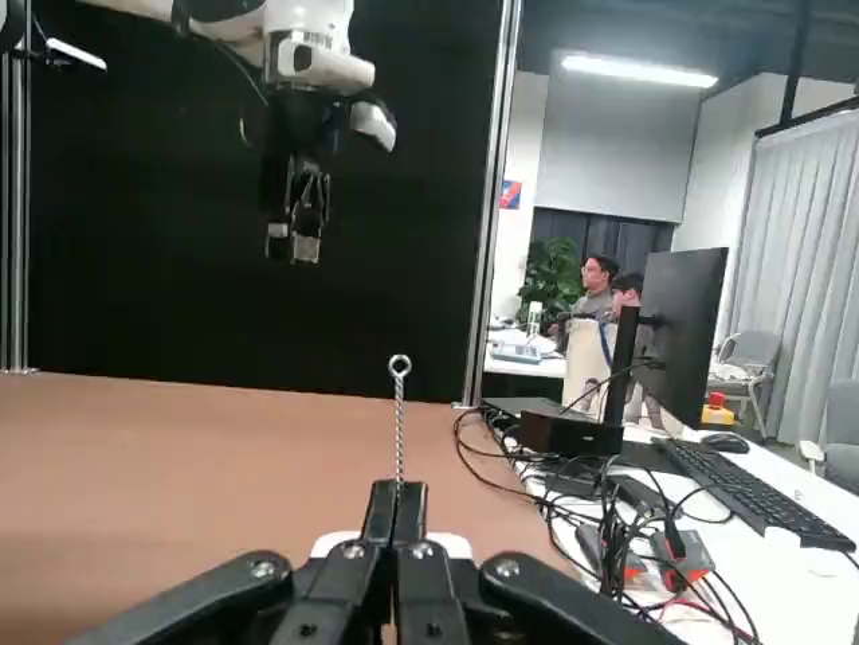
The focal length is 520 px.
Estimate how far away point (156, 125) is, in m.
1.248
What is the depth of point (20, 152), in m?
1.213
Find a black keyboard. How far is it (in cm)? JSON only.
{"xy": [759, 504], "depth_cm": 88.6}
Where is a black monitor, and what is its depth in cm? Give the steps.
Location: (681, 294)
Edges: (663, 407), (687, 251)
Span in pixels = sqrt((687 - 663)^2 + (407 - 251)^2) = 158 px
Actual span: about 31.4 cm
Distance from the camera = focal length * actual span / span in pixels = 520 * 31.4 / 158 = 103.3 cm
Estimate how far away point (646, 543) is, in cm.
72.4
